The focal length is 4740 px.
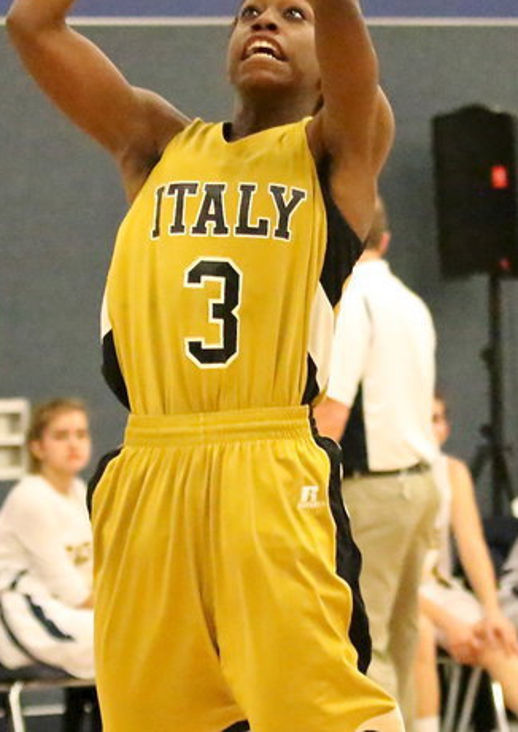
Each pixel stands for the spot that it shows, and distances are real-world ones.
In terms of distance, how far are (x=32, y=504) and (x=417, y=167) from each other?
17.9 ft

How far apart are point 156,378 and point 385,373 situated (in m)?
6.49

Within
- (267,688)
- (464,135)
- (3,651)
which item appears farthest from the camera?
(464,135)

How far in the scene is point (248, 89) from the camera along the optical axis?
7.73 m

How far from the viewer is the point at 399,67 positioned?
2098 cm

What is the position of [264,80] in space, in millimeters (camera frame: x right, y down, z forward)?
(9, -463, 7676)

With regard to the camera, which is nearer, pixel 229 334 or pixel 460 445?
pixel 229 334

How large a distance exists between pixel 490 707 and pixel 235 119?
33.6ft

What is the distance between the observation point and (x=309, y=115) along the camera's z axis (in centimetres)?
790

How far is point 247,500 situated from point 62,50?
991 millimetres

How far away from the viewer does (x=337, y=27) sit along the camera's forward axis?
7.19 meters

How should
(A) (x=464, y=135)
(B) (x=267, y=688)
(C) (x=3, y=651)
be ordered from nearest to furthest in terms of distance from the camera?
(B) (x=267, y=688) < (C) (x=3, y=651) < (A) (x=464, y=135)

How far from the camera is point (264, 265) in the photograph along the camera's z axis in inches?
287

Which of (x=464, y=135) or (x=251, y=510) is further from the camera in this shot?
(x=464, y=135)

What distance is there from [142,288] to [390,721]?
2.56ft

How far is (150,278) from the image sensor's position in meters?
7.38

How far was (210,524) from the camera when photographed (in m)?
7.21

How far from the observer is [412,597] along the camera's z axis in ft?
45.7

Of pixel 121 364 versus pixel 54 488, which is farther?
pixel 54 488

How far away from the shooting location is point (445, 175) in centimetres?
2058

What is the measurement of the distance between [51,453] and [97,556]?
28.3ft

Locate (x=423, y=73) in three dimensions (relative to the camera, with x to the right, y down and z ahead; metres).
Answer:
(0.73, -1.30, 21.09)

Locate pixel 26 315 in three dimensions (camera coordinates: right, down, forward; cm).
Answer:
(-97, -21, 1981)
